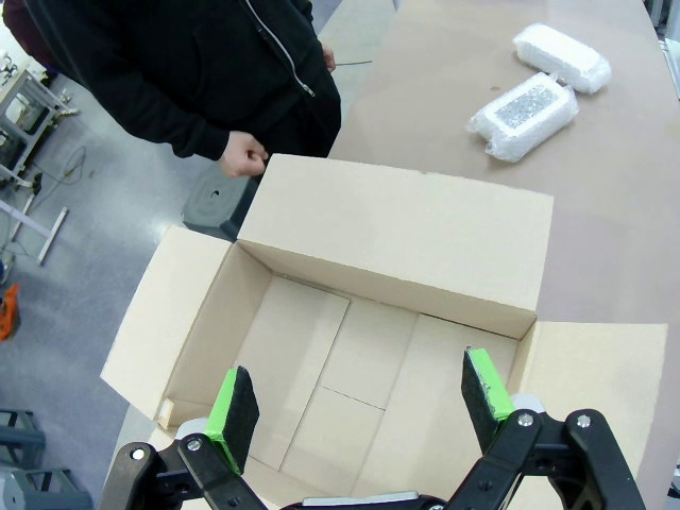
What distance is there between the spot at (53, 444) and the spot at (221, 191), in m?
1.89 metres.
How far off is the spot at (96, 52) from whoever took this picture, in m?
0.46 metres.
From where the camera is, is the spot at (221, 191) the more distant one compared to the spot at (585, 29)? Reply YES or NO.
YES.
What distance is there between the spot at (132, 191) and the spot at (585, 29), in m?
2.49 metres.
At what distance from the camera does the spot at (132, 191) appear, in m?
2.23 metres.
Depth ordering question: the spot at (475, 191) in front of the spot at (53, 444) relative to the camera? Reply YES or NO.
YES.
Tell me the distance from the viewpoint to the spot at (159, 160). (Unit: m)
2.25 metres.
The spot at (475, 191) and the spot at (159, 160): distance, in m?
2.36 metres.
